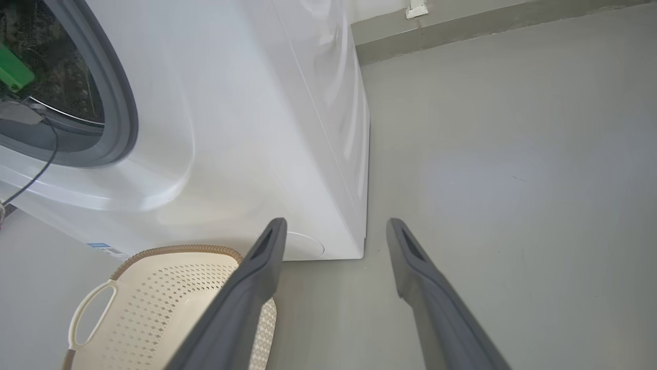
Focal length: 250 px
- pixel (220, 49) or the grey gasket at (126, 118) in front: Pixel (220, 49)
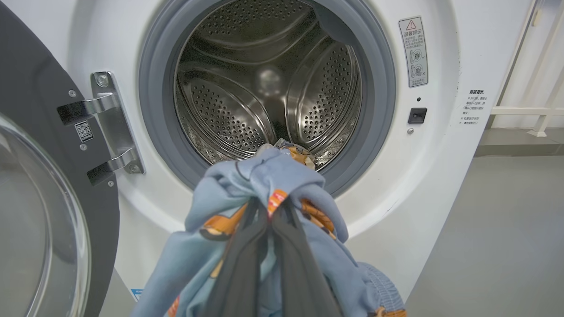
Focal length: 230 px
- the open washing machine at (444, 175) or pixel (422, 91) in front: Pixel (422, 91)
